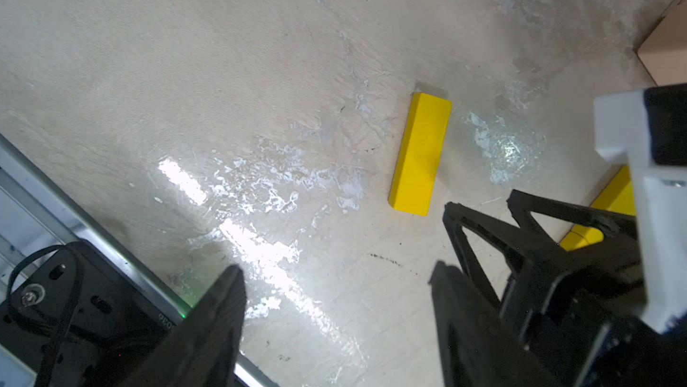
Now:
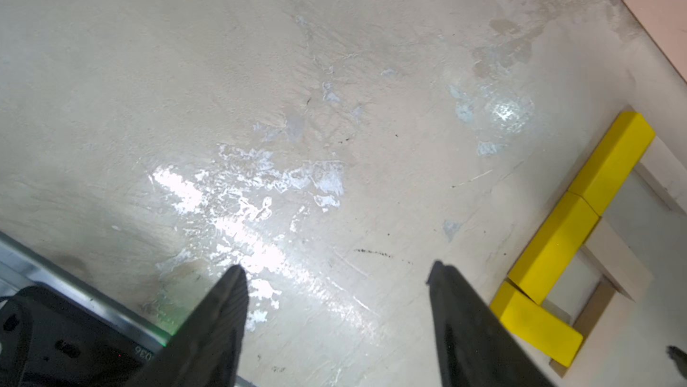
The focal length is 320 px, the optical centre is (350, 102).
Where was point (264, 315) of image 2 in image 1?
[277, 303]
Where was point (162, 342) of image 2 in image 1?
[182, 314]
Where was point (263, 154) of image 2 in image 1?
[296, 152]
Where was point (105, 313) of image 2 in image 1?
[137, 278]
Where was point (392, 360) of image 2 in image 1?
[390, 367]
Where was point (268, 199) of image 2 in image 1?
[295, 194]
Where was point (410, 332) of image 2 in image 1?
[410, 342]
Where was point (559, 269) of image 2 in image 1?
hidden
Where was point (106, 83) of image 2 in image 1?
[169, 69]
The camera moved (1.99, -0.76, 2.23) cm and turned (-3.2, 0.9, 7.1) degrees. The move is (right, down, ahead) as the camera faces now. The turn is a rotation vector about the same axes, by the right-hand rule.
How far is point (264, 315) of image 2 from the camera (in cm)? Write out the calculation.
Same point in image 1: (277, 303)
Lens distortion: small, but non-square pixels can throw off triangulation
Estimated depth: about 23.3 cm
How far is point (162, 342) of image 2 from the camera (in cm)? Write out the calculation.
Same point in image 1: (182, 314)
Lens distortion: small, but non-square pixels can throw off triangulation
Estimated depth: about 21.8 cm
